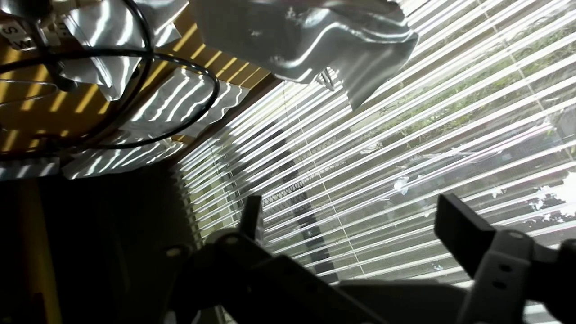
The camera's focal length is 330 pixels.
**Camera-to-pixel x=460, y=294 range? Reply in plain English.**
Around 0.090 meters.

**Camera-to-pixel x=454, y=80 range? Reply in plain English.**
Around 0.447 meters.

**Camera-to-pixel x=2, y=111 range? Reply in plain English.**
Around 0.422 meters.

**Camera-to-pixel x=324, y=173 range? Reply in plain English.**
Around 0.583 meters.

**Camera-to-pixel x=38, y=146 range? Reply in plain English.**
Around 0.521 meters.

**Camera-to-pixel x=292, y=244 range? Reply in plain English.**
Around 0.639 meters.

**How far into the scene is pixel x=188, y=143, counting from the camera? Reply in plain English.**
It's about 0.729 meters away.

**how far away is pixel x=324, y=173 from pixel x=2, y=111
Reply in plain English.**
Just about 0.463 meters.

